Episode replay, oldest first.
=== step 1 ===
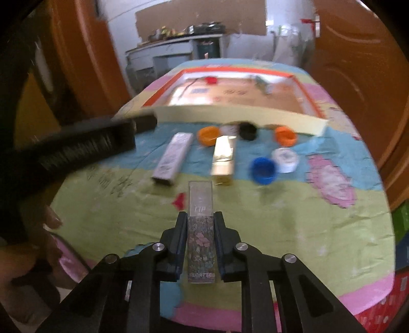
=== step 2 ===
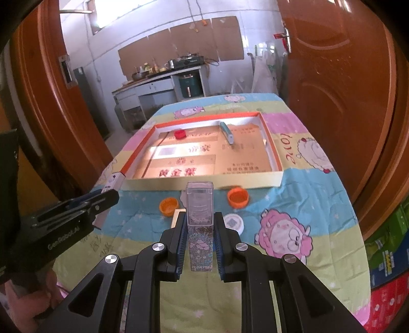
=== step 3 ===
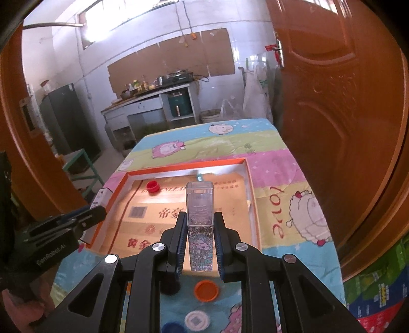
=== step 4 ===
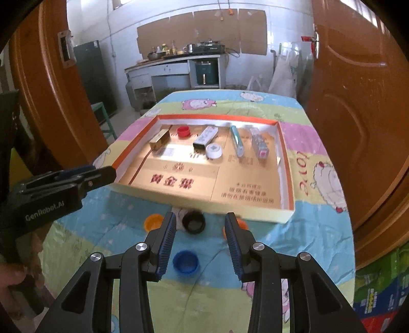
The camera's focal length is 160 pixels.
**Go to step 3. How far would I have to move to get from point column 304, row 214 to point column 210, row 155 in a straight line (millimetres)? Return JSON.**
{"value_mm": 279}

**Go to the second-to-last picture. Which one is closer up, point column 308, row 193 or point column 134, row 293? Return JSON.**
{"value": "point column 134, row 293"}

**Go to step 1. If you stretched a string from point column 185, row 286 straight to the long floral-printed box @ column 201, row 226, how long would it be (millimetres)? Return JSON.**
{"value_mm": 59}

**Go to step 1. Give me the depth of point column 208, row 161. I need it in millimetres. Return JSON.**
{"value_mm": 191}

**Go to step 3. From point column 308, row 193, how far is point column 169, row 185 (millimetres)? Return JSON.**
{"value_mm": 298}

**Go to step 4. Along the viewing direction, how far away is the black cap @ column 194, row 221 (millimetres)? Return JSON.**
{"value_mm": 199}

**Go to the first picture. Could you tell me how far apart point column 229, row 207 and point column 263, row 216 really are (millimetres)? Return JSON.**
{"value_mm": 35}

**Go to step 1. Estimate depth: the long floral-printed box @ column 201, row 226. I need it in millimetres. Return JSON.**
{"value_mm": 108}

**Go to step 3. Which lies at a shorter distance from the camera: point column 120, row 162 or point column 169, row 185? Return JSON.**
{"value": "point column 169, row 185"}

